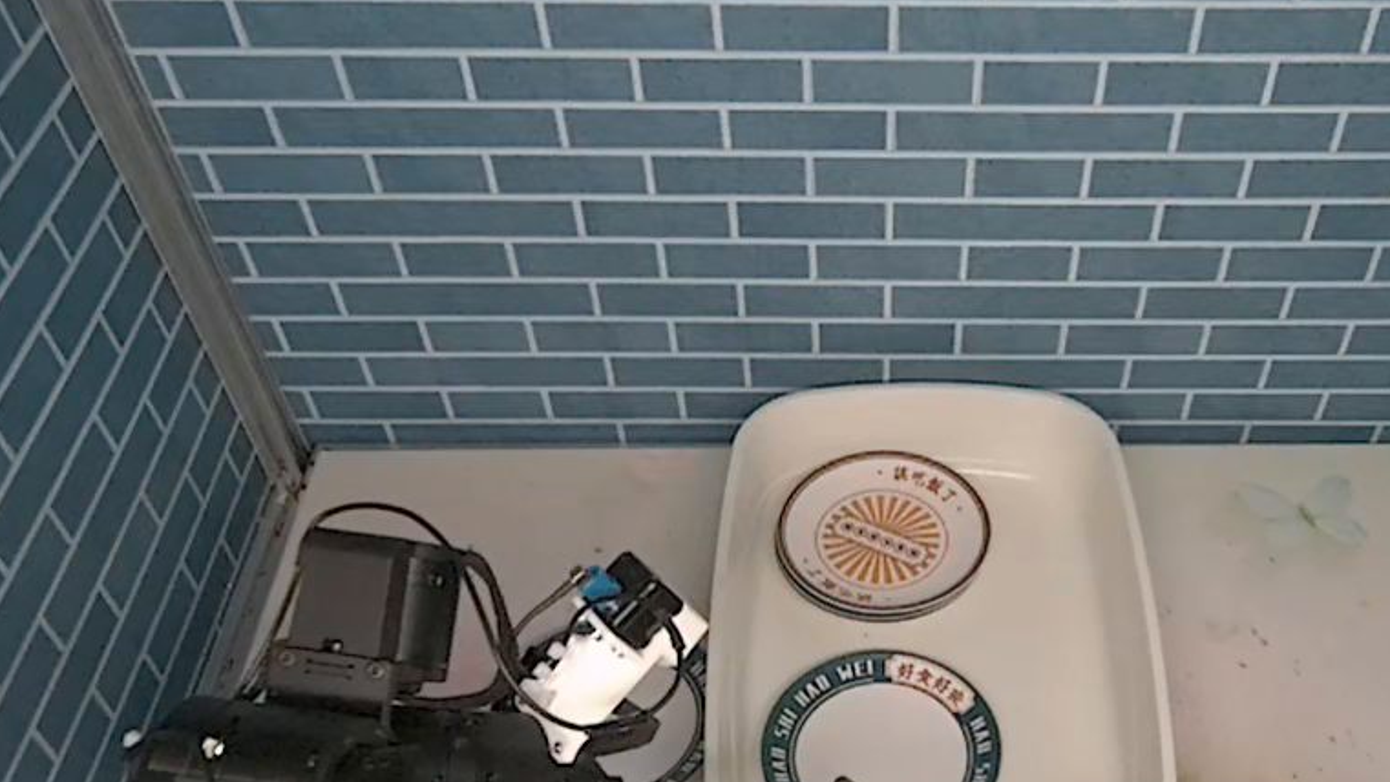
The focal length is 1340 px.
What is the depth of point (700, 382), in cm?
121.8
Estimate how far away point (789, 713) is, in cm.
104.1
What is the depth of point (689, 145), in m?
1.03
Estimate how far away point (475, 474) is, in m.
1.23
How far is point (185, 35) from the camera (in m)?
0.96
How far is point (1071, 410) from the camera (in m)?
1.15
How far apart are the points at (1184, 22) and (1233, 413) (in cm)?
39.5
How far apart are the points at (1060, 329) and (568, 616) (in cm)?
68.4
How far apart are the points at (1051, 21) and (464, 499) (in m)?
0.66
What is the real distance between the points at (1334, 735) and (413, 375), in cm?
84.6
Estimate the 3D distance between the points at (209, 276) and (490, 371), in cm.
23.4
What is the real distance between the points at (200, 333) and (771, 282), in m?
0.48
